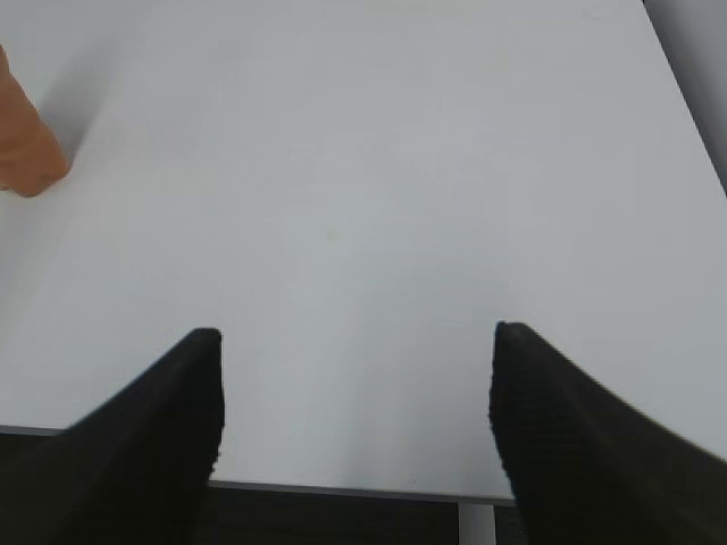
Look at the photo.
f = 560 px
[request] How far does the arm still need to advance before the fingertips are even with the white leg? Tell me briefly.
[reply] 142 mm along the approach axis.
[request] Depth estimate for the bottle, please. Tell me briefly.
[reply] Estimated at 406 mm.
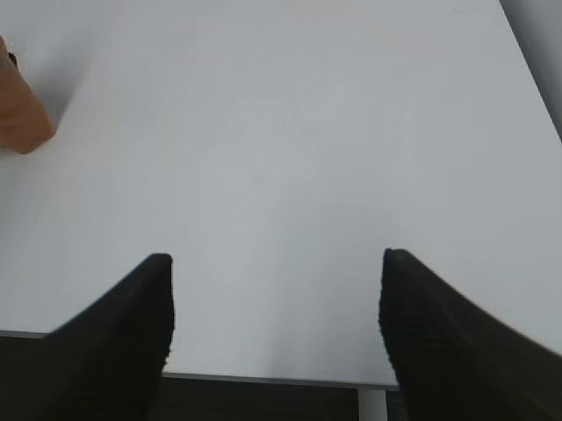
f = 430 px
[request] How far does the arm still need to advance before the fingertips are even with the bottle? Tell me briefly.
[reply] 299 mm along the approach axis.
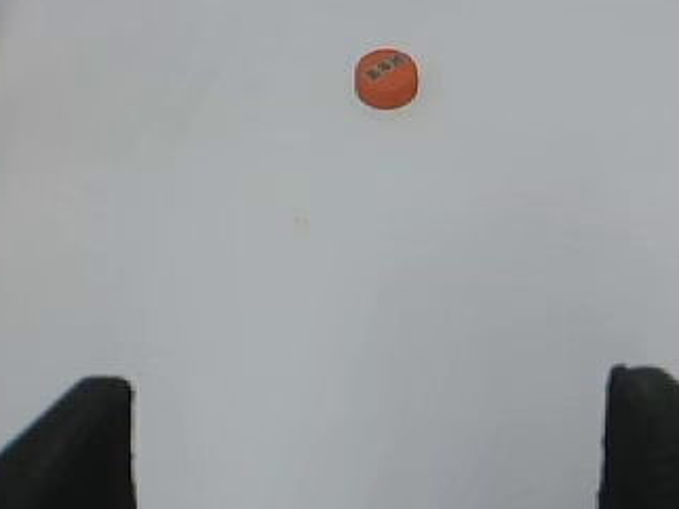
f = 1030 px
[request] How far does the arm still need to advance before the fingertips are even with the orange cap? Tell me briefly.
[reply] 348 mm along the approach axis.
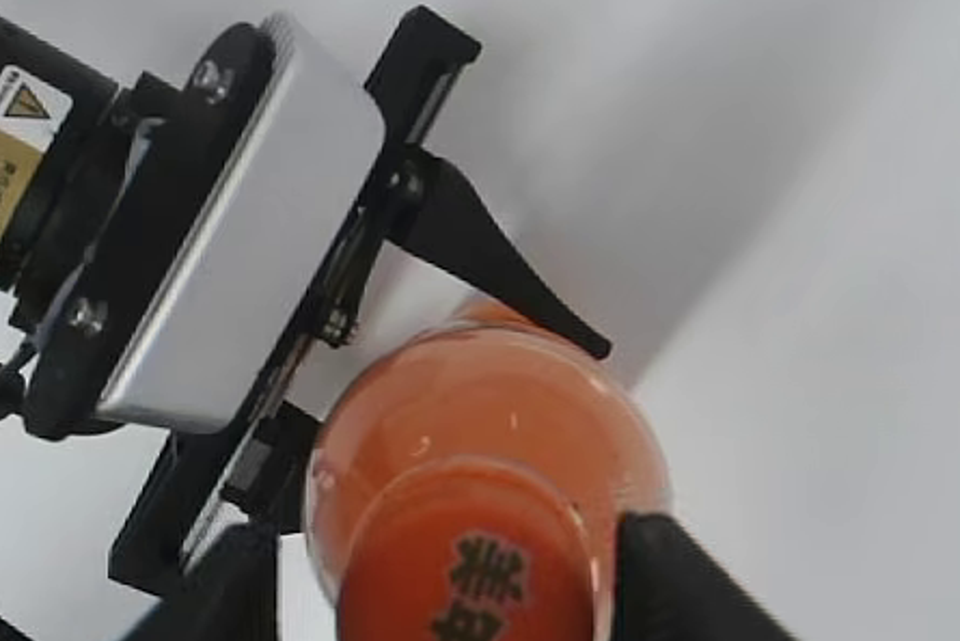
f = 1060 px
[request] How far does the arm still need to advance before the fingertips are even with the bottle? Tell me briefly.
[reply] 6 mm along the approach axis.
